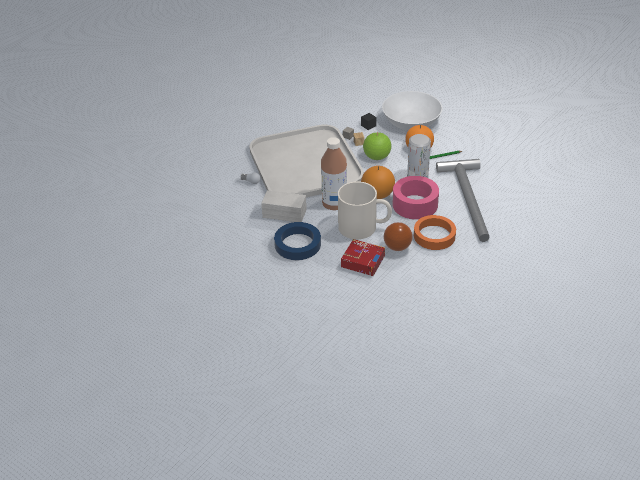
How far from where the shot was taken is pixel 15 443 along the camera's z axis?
1662 millimetres

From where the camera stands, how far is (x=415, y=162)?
2.160m

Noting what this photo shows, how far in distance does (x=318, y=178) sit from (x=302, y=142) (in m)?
0.167

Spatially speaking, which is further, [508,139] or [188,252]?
[508,139]

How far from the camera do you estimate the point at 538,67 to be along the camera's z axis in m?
2.642

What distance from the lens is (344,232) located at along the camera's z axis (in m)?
2.077

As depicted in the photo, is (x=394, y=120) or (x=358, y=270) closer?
(x=358, y=270)

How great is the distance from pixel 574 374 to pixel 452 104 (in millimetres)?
1003

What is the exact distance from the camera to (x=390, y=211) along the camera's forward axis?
205.6 cm

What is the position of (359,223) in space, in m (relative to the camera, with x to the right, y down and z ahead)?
(0.092, -0.038, 2.043)

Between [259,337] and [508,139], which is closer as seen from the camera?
[259,337]

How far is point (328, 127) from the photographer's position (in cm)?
241.1

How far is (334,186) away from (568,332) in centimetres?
64.2

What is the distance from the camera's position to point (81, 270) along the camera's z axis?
2019 millimetres

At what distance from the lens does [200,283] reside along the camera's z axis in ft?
6.485

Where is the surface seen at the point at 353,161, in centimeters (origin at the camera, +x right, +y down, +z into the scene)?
(8.8, -20.5, 230.2)

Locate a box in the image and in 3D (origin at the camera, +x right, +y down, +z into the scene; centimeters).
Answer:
(363, 257), at (9.8, 4.0, 198.7)

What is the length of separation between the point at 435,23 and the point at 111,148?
3.783ft
